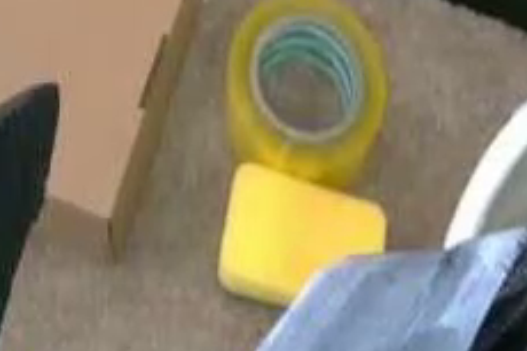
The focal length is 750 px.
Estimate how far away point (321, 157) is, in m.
0.54
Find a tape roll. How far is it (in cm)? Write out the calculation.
Location: (308, 28)
Endpoints: (228, 66), (386, 105)
Apparent size = sqrt((386 - 228)^2 + (105 - 66)^2) = 163 px
True size ≈ 12.0 cm
Distance from the camera = focal length * true size / apparent size = 750 * 12.0 / 163 = 55.2 cm
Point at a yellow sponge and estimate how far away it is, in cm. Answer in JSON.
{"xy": [287, 228], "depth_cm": 52.4}
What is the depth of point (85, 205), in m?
0.47
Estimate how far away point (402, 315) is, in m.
0.23
